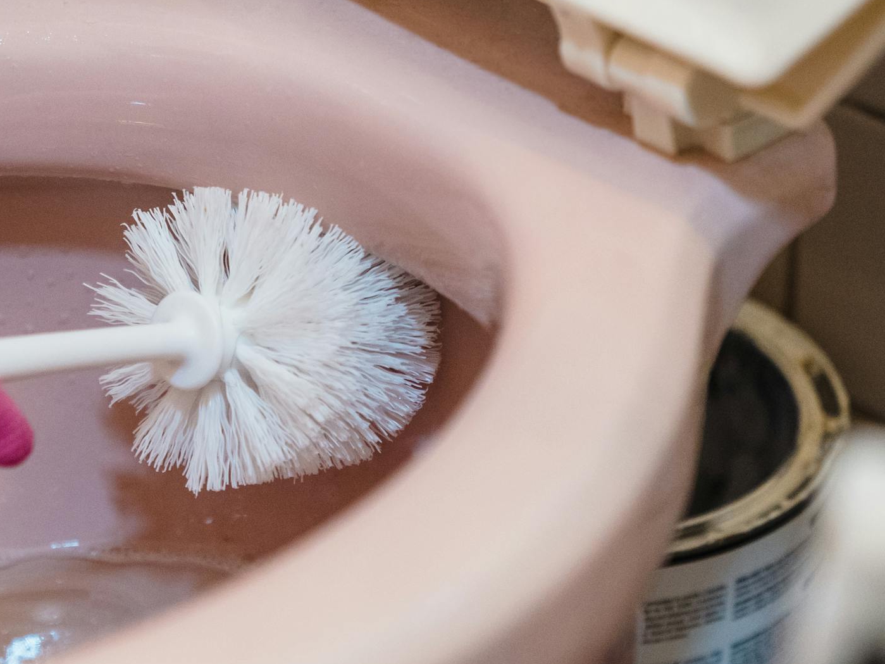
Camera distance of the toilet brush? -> In camera coordinates, the toilet brush has a depth of 64.7 cm.
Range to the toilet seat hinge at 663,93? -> The estimated depth of the toilet seat hinge at 663,93 from the camera is 60.7 cm.
